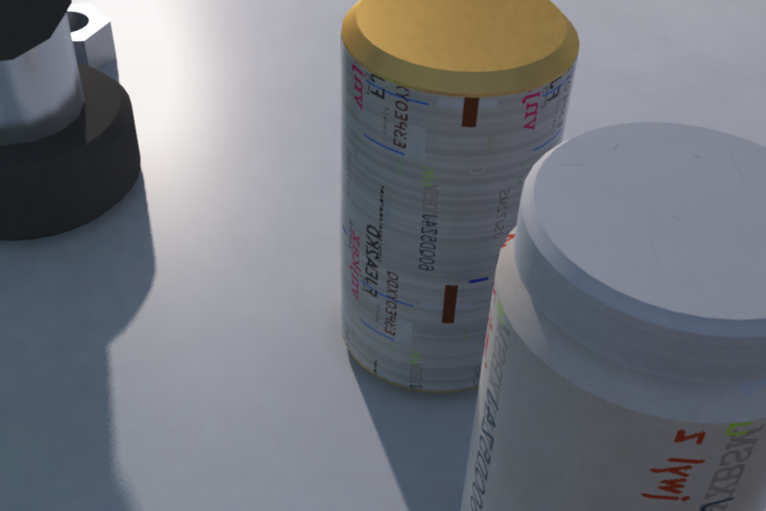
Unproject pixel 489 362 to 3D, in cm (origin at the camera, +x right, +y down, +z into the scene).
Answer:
(2.2, 2.2, 19.4)

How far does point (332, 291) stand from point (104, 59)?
199 mm

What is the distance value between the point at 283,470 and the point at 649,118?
0.852ft

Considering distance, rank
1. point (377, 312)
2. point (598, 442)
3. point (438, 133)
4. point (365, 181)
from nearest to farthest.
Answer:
point (598, 442), point (438, 133), point (365, 181), point (377, 312)

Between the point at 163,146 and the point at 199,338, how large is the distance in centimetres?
12.2

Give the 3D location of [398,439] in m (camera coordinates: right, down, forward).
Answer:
(0.005, 0.059, 0.305)

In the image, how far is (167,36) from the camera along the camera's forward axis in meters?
0.50

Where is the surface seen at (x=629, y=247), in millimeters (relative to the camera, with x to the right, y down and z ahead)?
(42, -1, 164)

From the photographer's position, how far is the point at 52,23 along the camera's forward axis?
323mm

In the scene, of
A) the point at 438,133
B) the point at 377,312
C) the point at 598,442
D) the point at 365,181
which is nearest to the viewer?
the point at 598,442

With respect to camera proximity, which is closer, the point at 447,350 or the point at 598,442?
the point at 598,442

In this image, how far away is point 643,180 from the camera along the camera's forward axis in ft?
0.58

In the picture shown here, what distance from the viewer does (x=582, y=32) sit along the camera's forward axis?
517 millimetres

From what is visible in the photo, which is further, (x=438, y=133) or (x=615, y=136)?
(x=438, y=133)

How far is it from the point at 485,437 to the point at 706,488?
0.05 meters

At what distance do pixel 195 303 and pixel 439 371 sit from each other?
98mm

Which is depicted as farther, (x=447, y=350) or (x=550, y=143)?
(x=447, y=350)

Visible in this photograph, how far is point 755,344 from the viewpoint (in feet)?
0.50

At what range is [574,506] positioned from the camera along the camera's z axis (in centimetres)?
18.4

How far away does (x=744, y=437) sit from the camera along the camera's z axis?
0.16m

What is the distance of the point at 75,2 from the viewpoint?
524 mm

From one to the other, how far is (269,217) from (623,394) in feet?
0.80

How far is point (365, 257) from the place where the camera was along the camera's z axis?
0.29m
